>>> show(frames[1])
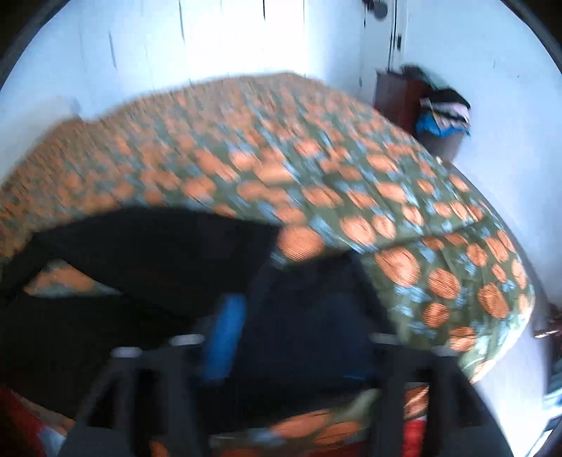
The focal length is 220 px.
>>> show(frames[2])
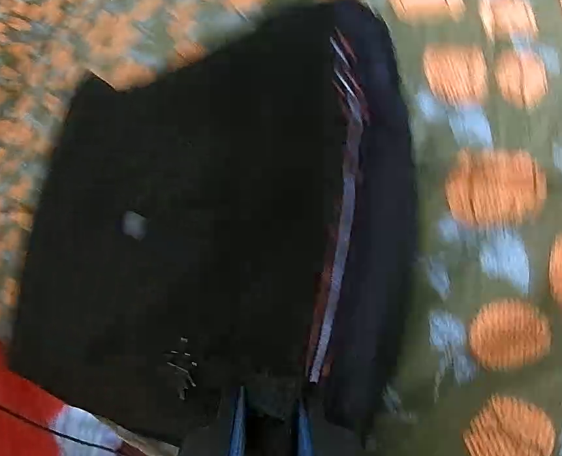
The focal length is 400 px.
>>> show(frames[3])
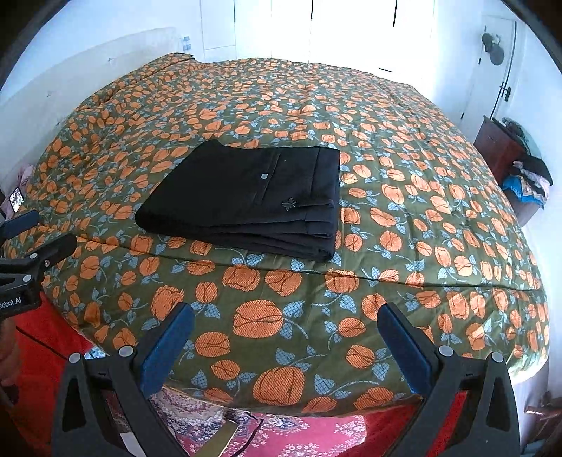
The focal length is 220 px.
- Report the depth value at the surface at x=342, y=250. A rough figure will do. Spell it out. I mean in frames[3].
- Eleven inches.
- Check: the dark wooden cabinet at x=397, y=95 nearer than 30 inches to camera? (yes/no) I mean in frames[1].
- No.
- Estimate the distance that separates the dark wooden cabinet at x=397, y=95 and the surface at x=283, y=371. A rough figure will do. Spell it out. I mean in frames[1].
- Seventy-two inches.
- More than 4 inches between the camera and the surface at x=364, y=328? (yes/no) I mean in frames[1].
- Yes.
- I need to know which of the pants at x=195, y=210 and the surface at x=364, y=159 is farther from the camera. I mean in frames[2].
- The pants at x=195, y=210.
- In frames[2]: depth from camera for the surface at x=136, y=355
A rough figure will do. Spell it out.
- Eight inches.
